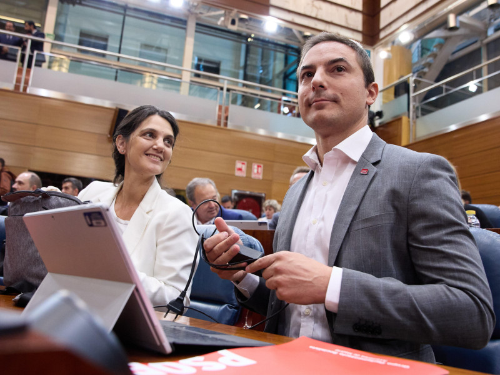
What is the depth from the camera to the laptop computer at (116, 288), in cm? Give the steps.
Edges: (23, 217), (266, 344)
True size parallel to the image plane: about 43.5 cm
Size in pixels = sqrt((266 - 23)^2 + (344 - 217)^2) = 274 px
Focal length: about 380 px
Distance = focal length * true size / size in pixels = 380 * 43.5 / 274 = 60.3 cm
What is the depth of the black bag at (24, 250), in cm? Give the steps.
Edges: (74, 195), (16, 303)
True size parallel to the image plane: about 41.2 cm
Size in pixels = sqrt((74 - 16)^2 + (303 - 195)^2) = 123 px
Distance = focal length * true size / size in pixels = 380 * 41.2 / 123 = 127.3 cm
